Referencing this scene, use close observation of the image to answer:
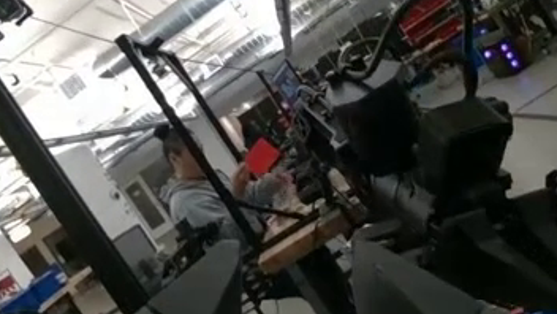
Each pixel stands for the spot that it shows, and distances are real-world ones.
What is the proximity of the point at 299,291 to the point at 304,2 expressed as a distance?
390.9 centimetres

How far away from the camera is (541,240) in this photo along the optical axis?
0.988 ft

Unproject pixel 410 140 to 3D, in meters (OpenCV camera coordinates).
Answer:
(0.097, -0.012, 0.386)

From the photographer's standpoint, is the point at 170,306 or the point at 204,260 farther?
the point at 204,260

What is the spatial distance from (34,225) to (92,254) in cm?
504.1

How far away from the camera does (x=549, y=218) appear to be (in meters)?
0.315

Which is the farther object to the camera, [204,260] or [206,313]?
[204,260]

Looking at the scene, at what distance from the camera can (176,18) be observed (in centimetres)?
492.1

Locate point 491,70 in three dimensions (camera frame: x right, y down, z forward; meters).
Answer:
(2.379, -0.965, 5.910)

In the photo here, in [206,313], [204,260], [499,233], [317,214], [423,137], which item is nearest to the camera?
[206,313]

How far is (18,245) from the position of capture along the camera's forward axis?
16.771 ft

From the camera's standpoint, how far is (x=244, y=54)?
5.406 metres

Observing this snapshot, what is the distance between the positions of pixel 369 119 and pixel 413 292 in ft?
1.003

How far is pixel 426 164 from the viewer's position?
35.3 centimetres

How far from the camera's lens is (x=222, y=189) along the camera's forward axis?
2065 millimetres

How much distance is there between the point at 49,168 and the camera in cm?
68.0

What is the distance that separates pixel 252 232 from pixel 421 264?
1826 millimetres

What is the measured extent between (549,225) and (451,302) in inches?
10.64

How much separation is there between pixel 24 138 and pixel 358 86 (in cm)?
49.4

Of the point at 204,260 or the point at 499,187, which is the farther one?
the point at 499,187

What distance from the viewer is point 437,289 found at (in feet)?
0.265

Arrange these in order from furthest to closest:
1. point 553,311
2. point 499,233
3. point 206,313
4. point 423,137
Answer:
point 423,137, point 499,233, point 553,311, point 206,313

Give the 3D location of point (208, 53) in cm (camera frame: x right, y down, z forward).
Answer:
(-72.6, -105.6, 527.4)
